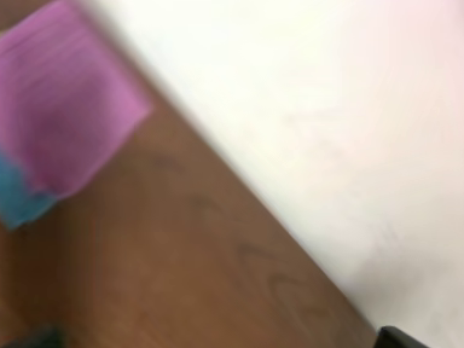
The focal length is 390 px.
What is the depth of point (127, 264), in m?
0.469
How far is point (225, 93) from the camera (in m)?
0.538
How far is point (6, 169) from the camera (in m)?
0.327
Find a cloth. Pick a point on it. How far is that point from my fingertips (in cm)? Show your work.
Where the fingertips would meet: pixel (210, 345), depth ≈ 9.5 cm
Cloth: pixel (59, 104), depth ≈ 33.8 cm
Ahead = object depth − fingertip depth = 33.8 − 9.5 = 24.3 cm
Right of the fingertips ≈ -13.3 cm
Down from the fingertips ≈ -12.2 cm
Total distance = √(ahead² + right² + down²) = √(24.3² + (-13.3)² + (-12.2)²) = 30.3 cm
